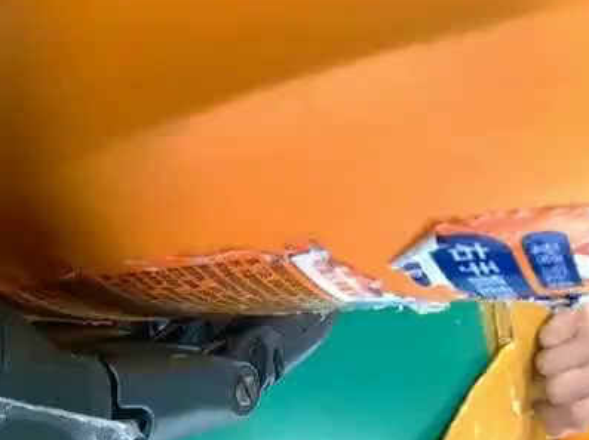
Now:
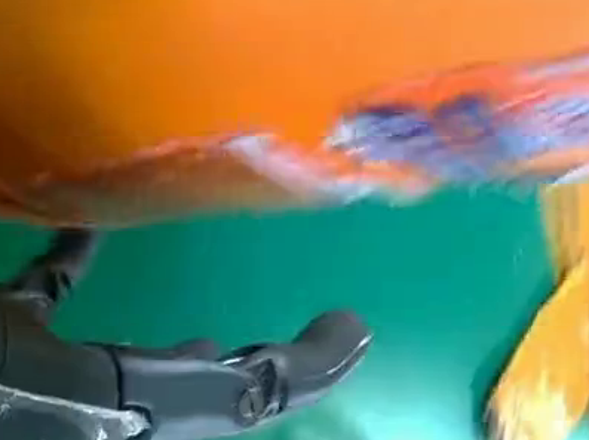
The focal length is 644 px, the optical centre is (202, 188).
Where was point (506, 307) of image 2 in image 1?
[444, 380]
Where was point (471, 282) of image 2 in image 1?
[412, 356]
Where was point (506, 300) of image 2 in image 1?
[444, 373]
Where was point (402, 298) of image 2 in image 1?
[350, 371]
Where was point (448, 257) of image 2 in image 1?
[393, 332]
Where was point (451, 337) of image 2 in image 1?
[393, 408]
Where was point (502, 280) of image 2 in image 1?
[440, 355]
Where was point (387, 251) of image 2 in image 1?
[338, 326]
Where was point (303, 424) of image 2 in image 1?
out of view
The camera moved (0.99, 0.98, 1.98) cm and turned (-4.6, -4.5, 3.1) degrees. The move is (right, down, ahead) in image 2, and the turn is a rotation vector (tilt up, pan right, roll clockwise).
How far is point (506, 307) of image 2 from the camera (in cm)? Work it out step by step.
Same point in image 1: (444, 380)
Lens distortion: small
Corrected for the turn = (444, 380) rotated by (4.6, 4.5, -3.1) degrees = (507, 316)
Disparity in y = 316 - 307 = 9 px, too small to triangulate
Depth by eye ≈ 38.2 cm
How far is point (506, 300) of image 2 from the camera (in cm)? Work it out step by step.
Same point in image 1: (444, 373)
Lens distortion: small
Corrected for the turn = (444, 373) rotated by (4.6, 4.5, -3.1) degrees = (507, 309)
Disparity in y = 309 - 300 = 9 px, too small to triangulate
Depth by eye ≈ 38.0 cm
